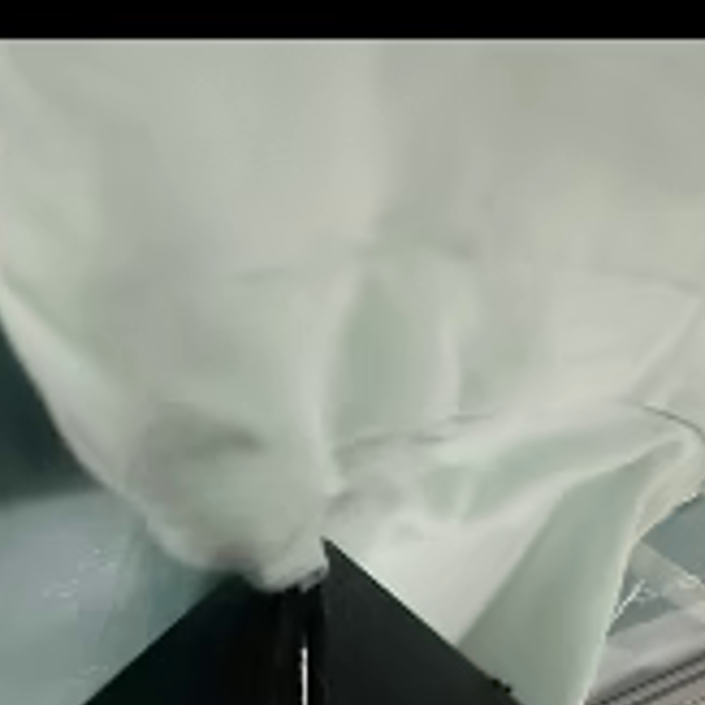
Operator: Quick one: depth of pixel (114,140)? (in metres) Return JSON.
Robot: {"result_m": 0.120}
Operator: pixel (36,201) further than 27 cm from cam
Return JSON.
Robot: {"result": false}
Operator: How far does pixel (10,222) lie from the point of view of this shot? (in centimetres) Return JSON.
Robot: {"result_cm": 11.7}
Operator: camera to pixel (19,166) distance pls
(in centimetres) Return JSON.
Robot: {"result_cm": 11.4}
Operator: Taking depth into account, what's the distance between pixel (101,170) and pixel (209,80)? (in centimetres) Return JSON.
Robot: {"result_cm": 1.6}
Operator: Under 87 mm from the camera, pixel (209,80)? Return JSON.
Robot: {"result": false}
